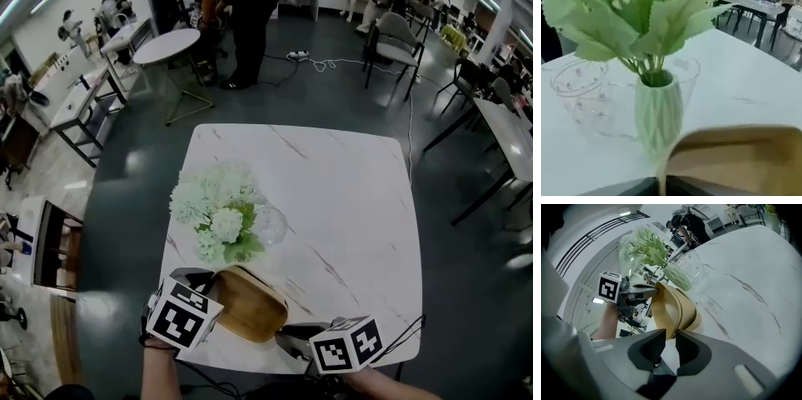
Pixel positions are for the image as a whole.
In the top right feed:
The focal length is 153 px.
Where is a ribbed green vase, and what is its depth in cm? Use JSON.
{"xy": [657, 116], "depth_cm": 13.9}
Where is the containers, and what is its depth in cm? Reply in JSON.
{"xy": [753, 157], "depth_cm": 14.2}
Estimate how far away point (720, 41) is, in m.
0.481
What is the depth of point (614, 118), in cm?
25.6
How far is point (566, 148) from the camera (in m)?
0.215
